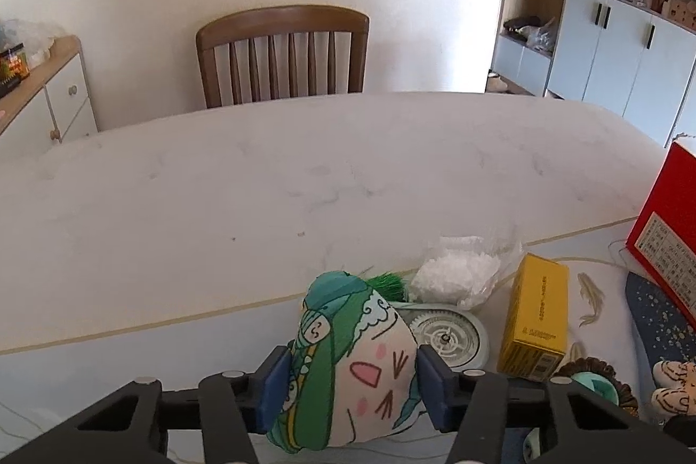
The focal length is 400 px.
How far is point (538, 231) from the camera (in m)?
0.302
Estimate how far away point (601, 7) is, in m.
1.667
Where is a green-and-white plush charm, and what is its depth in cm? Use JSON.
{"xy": [352, 374], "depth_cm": 13.6}
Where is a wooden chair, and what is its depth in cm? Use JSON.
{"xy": [284, 21], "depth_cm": 87.4}
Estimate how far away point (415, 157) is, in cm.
37.0
